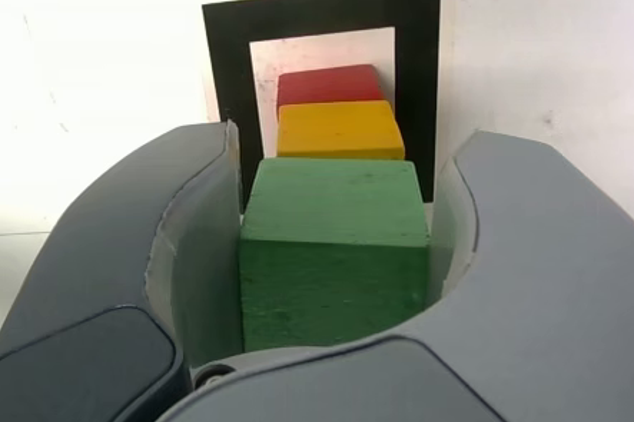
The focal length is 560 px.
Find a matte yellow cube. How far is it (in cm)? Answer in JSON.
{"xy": [321, 129], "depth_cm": 19.0}
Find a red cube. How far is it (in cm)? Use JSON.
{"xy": [341, 85], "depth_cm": 22.9}
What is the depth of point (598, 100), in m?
0.240
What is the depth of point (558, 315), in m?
0.063
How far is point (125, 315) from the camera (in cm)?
7.4
